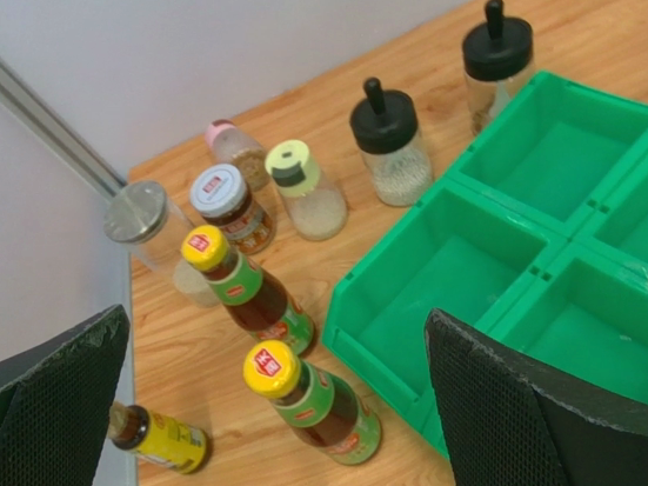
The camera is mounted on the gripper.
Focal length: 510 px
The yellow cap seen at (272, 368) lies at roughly 12 in from the camera.
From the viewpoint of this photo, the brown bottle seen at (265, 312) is 17 in away.
